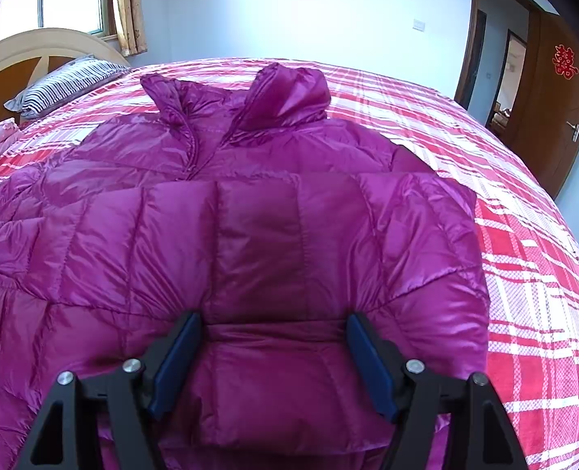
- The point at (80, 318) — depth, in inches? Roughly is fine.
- Approx. 3 in
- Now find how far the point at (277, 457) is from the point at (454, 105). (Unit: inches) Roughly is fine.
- Approx. 39 in
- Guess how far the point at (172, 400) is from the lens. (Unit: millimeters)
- Approx. 62 mm
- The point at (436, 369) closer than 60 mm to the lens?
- No
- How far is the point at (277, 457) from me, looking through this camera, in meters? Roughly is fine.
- Approx. 0.06 m
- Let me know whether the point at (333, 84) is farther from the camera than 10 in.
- Yes
